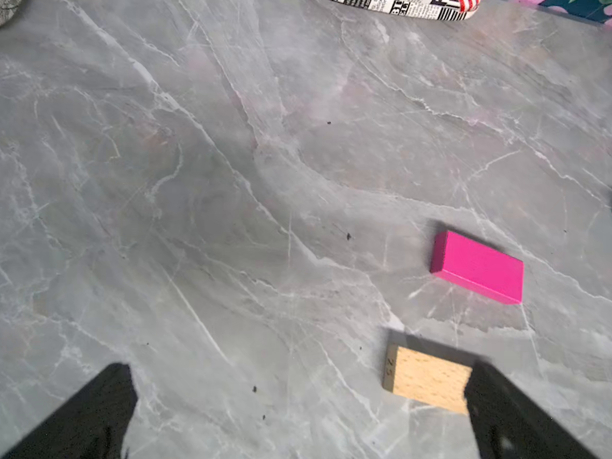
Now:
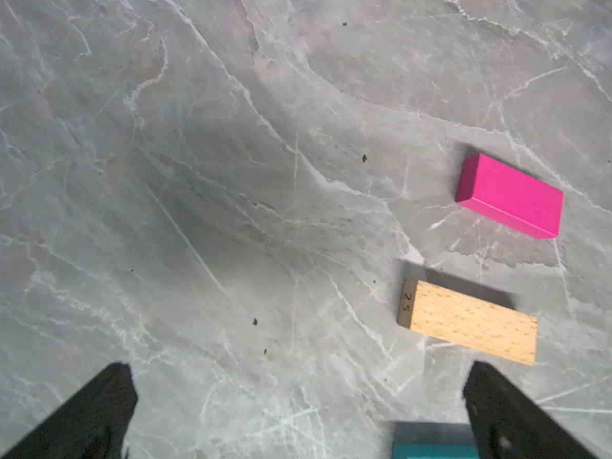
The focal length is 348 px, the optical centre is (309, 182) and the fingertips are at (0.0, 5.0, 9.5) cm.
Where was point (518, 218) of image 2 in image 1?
[484, 286]
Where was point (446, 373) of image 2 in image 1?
[429, 435]
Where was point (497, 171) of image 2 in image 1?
[463, 244]
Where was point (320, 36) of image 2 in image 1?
[308, 134]
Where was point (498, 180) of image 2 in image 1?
[465, 252]
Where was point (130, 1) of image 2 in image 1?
[153, 112]
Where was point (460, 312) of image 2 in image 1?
[437, 375]
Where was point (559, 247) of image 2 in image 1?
[527, 311]
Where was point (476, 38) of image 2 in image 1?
[441, 129]
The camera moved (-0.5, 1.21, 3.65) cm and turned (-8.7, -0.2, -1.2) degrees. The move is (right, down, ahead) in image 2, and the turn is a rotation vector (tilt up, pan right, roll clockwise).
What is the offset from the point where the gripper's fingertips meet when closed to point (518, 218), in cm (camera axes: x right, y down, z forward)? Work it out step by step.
Same point in image 1: (484, 286)
Lens distortion: small
Corrected for the turn = (484, 286) rotated by (8.7, 0.2, 1.2) degrees = (478, 234)
Disparity in x = 478 − 518 = -40 px
Pixels from centre = 478 − 309 = 169 px
Depth = (focal length × move right − pixels from centre × move ahead) ÷ disparity = (348 × (-0.5) − 169 × 3.65) ÷ (-40) = (-174 − 616.85) ÷ (-40) = -790.85 ÷ (-40) = 19.8 cm
Right of the camera ≈ 12.0 cm
Down from the camera ≈ 1.9 cm
Offset = (right, down, depth) − fingertips = (12.0, 1.9, 19.8) − (0.0, 5.0, 9.5) = (12.0, -3.1, 10.3) cm
Between the fingers? no
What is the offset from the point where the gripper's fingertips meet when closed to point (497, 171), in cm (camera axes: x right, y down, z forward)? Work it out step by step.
Same point in image 1: (463, 244)
Lens distortion: small
Corrected for the turn = (463, 244) rotated by (8.7, 0.2, 1.2) degrees = (461, 194)
Disparity in x = 461 − 497 = -36 px
Pixels from centre = 461 − 309 = 152 px
Depth = (focal length × move right − pixels from centre × move ahead) ÷ disparity = (348 × (-0.5) − 152 × 3.65) ÷ (-36) = (-174 − 554.8) ÷ (-36) = -728.8 ÷ (-36) = 20.2 cm
Right of the camera = (x − centre x) × depth ÷ focal length = (497 − 309) × 20.2 ÷ 348 = 10.9 cm
Down from the camera = (y − centre y) × depth ÷ focal length = (171 − 182) × 20.2 ÷ 348 = -0.6 cm
Offset = (right, down, depth) − fingertips = (10.9, -0.6, 20.2) − (0.0, 5.0, 9.5) = (10.9, -5.6, 10.7) cm
Between the fingers? no
